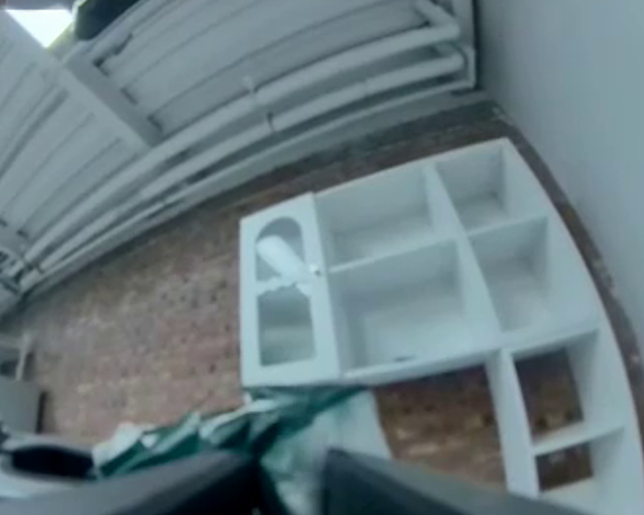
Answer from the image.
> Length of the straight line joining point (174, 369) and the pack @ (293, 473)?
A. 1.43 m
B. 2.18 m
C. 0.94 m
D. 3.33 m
A
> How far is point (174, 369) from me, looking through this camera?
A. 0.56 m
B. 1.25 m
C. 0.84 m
B
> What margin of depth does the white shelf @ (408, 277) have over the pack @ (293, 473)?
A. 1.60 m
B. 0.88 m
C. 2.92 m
B
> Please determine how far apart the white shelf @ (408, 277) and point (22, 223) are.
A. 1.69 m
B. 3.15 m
B
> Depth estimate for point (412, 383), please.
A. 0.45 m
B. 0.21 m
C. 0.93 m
C
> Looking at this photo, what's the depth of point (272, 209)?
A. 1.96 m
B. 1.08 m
B
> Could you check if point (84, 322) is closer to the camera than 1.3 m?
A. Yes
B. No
B
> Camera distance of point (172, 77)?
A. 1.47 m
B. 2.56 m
A
